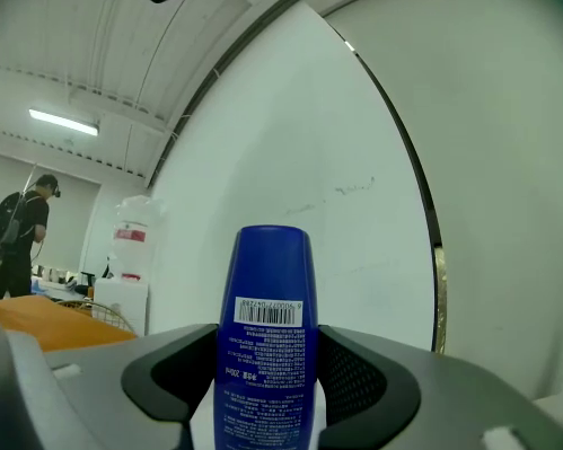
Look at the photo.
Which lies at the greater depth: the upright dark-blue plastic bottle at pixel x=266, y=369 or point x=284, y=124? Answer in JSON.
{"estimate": "point x=284, y=124"}
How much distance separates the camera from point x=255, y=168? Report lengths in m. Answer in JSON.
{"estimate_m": 0.312}
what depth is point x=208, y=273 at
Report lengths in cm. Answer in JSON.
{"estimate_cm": 32.1}
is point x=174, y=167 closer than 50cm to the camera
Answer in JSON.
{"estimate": false}
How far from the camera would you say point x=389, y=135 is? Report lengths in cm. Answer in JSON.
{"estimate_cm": 15.8}
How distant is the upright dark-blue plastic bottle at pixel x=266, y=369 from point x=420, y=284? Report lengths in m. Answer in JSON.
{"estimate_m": 0.125}
